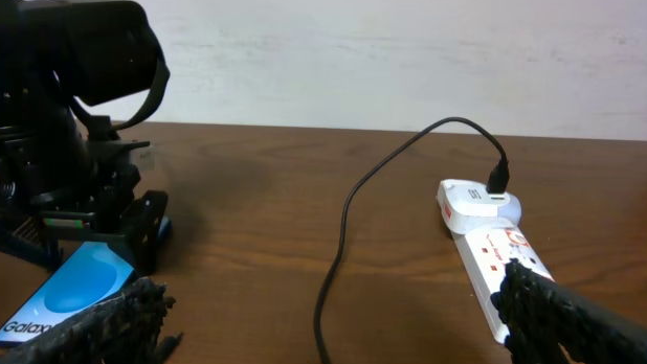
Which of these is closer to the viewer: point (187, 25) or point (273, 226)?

Closer: point (273, 226)

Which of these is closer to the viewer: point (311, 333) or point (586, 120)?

Closer: point (311, 333)

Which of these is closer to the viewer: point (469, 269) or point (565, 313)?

Closer: point (565, 313)

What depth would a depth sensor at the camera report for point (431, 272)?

Point (431, 272) sits about 330 mm away.

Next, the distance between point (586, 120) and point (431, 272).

I'd say 479 mm.

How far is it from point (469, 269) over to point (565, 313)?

Close to 274 mm.

